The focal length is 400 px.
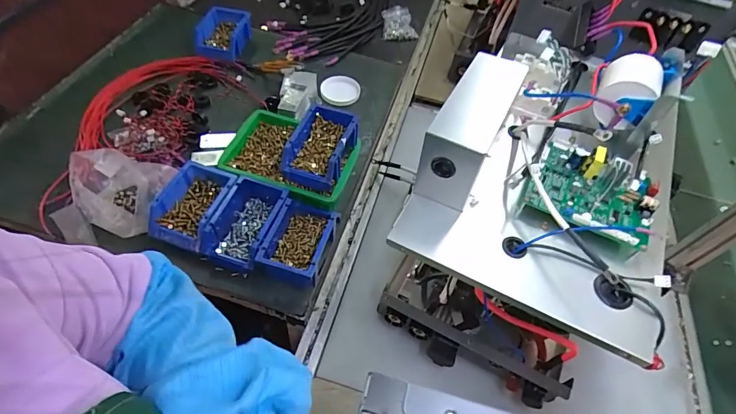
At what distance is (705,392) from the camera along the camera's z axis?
68.5cm

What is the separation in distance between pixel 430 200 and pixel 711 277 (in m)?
0.70

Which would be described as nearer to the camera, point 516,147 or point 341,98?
point 516,147

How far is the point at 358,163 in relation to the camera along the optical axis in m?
0.92

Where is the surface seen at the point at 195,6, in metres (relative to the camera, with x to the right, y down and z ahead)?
(-0.477, -0.556, 1.109)

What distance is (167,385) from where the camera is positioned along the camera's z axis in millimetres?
282

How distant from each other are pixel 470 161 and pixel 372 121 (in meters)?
0.56

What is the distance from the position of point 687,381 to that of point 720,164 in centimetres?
62.6

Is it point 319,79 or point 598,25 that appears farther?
point 319,79

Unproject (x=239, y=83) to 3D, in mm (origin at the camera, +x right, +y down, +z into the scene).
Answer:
(-322, -310, 1003)

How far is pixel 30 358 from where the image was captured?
199 mm

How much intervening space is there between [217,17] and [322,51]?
284 millimetres

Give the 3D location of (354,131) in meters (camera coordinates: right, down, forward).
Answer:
(-0.026, -0.148, 0.786)

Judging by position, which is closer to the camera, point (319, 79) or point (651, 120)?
point (651, 120)

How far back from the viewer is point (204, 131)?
0.88 metres

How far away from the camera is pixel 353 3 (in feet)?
4.24

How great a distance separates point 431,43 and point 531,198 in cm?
90.6

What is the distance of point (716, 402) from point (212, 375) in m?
0.84

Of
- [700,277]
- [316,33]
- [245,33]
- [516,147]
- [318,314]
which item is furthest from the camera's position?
[316,33]

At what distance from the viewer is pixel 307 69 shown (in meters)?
1.06

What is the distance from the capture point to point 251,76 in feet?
3.35

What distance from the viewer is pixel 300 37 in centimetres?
112.4

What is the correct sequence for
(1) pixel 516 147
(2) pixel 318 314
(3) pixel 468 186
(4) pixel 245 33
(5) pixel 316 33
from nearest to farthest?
(3) pixel 468 186
(1) pixel 516 147
(2) pixel 318 314
(4) pixel 245 33
(5) pixel 316 33
